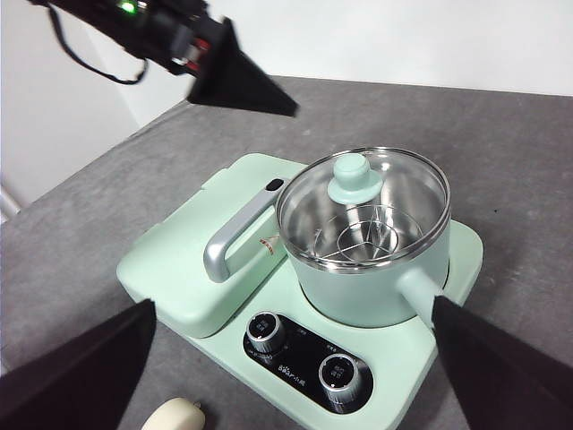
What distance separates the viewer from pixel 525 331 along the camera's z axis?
0.39m

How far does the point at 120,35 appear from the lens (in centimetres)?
29.7

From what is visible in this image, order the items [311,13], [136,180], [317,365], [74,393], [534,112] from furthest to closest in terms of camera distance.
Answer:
[311,13], [136,180], [534,112], [317,365], [74,393]

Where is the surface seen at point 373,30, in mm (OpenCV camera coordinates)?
(154, -355, 783)

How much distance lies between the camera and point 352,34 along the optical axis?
32.23 inches

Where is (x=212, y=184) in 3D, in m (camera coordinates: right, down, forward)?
(-0.111, -0.041, 0.553)

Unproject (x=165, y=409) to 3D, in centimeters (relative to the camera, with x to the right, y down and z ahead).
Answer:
(-12.1, 18.4, 38.1)

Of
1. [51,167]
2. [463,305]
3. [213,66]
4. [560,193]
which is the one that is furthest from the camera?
[51,167]

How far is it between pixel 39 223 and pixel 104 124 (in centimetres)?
88.0

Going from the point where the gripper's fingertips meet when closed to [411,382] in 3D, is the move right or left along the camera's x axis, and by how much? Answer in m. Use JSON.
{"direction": "right", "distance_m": 0.094}

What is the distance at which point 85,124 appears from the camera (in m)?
1.47

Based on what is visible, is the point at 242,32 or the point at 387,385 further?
the point at 242,32

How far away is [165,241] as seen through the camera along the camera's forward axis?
0.48 meters

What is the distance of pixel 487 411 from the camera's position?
0.307 feet

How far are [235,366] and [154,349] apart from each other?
0.15 meters

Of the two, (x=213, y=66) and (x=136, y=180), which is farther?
(x=136, y=180)

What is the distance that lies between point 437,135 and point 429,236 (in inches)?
15.24

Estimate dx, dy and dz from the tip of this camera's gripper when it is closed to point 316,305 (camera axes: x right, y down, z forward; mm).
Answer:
(21, 61, 271)

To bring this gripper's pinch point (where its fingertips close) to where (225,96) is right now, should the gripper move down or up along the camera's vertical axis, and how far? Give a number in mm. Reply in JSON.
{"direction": "up", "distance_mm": 123}

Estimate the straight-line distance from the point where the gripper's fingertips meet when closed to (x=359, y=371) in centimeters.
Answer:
24.2

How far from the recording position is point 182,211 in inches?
20.51

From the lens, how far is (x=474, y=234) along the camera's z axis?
1.379 feet

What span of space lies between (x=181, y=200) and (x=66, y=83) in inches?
38.88

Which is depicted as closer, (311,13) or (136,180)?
(136,180)

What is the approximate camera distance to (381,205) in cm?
40.8

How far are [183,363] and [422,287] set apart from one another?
11.37 inches

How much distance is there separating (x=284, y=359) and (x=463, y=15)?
0.62 metres
